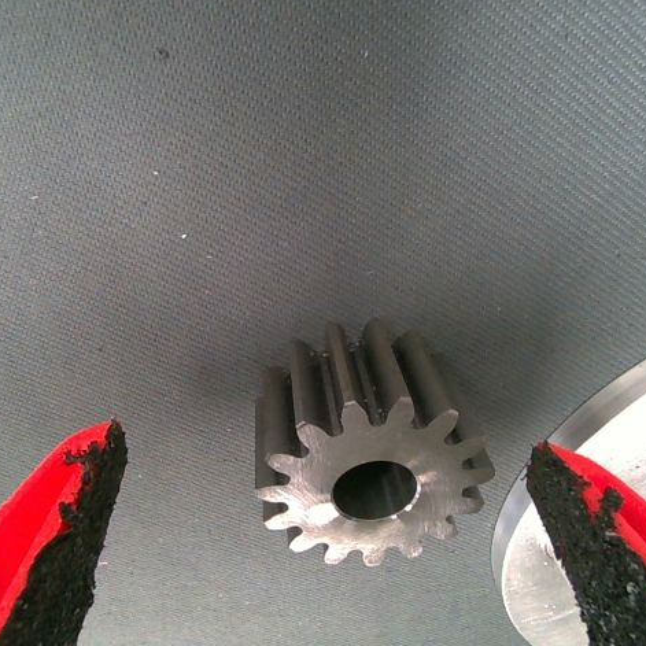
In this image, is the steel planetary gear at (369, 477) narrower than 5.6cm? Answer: yes
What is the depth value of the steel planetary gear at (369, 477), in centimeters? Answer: 10.0cm
